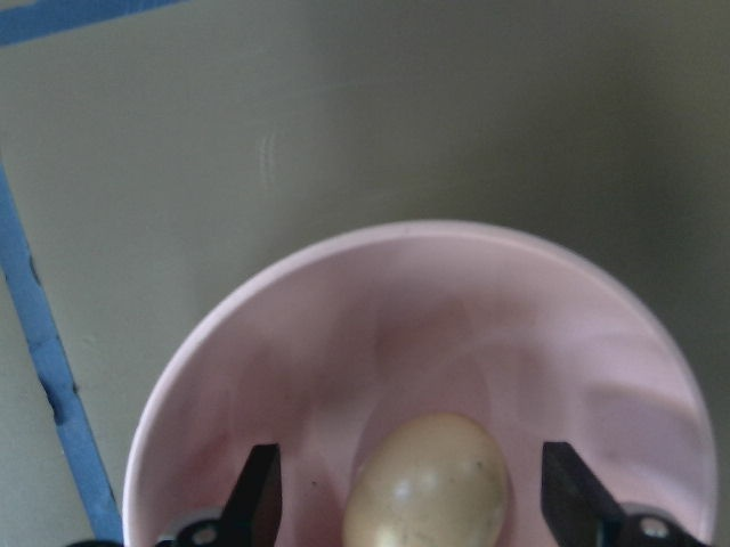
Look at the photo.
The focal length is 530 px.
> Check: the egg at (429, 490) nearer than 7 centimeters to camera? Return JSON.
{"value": false}
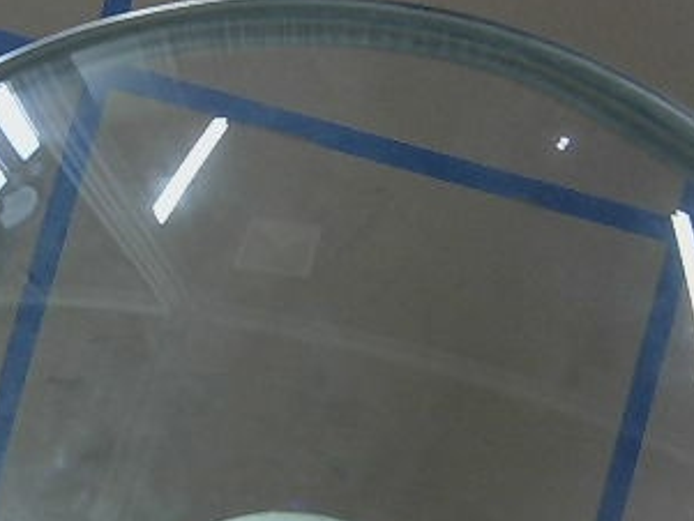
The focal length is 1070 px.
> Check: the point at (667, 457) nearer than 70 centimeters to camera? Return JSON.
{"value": true}
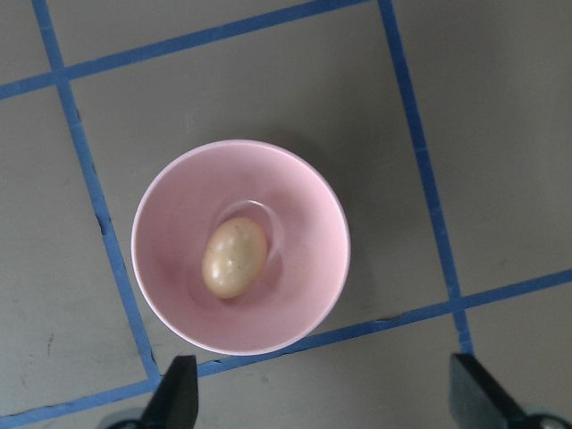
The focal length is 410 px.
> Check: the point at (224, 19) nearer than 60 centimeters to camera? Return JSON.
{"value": true}
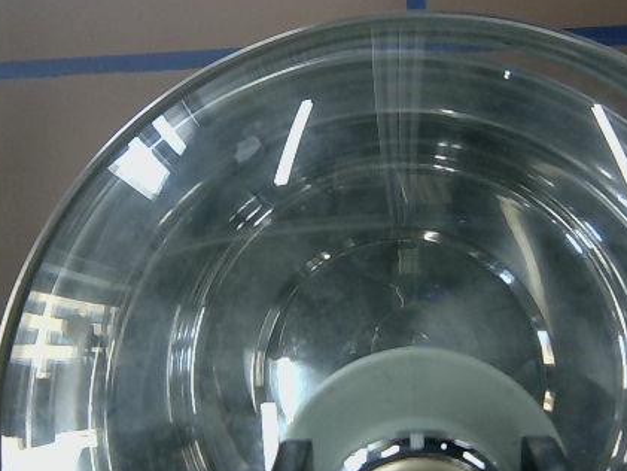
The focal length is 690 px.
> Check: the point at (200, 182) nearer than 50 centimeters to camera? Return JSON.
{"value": true}
